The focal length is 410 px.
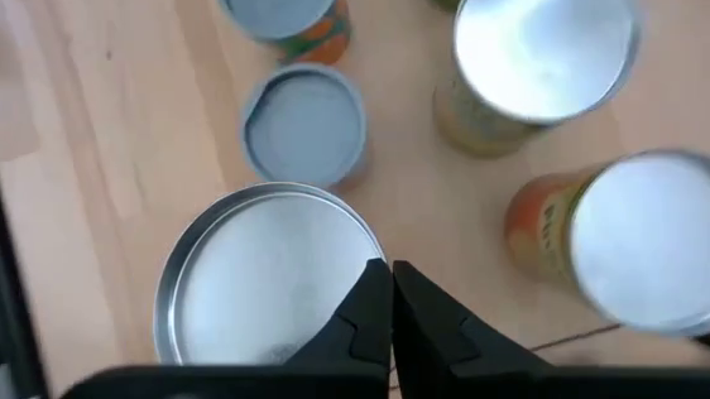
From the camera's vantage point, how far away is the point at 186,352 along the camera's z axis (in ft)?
0.396

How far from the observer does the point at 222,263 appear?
0.124 metres

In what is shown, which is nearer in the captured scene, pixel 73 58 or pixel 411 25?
pixel 411 25

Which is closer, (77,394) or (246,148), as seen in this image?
(77,394)

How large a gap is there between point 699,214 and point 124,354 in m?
0.369

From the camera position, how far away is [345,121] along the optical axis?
0.687 feet

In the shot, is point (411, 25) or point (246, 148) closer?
point (246, 148)

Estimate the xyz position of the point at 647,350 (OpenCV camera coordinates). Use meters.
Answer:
(0.194, 0.100, 0.270)

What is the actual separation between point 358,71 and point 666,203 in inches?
7.12

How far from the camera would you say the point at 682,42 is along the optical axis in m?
0.287

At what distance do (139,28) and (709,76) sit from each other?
422mm

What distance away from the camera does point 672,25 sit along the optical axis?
28.9 cm

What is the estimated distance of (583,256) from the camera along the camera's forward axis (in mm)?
157

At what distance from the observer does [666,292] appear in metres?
0.151

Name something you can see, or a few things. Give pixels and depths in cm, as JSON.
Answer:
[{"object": "silver-topped can", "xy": [268, 277], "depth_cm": 12.2}]

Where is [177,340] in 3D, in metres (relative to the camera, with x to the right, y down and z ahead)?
(-0.053, 0.042, 0.122)

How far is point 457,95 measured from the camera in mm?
187
